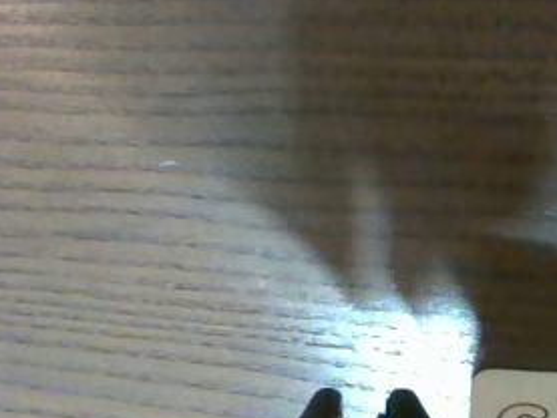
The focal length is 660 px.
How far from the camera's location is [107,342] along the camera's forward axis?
0.13 m

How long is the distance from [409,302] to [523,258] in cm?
2.1

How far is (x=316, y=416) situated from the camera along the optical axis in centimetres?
8.5

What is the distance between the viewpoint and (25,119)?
0.12m

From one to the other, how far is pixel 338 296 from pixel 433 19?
0.160ft

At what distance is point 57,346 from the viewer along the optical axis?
13.5 cm

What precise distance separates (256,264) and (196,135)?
24 millimetres

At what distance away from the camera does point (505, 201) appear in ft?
0.32

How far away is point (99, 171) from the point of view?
0.385 ft

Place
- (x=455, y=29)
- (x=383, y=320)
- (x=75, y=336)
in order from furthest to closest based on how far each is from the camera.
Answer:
1. (x=75, y=336)
2. (x=383, y=320)
3. (x=455, y=29)

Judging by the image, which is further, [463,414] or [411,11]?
[463,414]

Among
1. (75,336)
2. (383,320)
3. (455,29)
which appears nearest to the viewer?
(455,29)

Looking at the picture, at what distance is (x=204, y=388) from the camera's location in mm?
128

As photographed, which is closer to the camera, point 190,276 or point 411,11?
point 411,11

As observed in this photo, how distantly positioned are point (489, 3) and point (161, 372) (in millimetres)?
90

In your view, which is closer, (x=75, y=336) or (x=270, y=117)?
(x=270, y=117)

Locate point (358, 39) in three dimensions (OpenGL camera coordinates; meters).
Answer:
(0.012, 0.025, -0.096)

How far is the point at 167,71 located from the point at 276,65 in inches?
0.71

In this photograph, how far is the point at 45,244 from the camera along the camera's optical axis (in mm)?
126

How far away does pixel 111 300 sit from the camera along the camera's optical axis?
0.416ft

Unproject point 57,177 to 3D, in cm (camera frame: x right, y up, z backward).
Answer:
(-3.8, 0.6, -12.0)

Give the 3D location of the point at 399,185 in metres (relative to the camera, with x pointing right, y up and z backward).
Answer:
(0.019, 0.004, -0.102)

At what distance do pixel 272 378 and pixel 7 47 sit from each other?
74mm
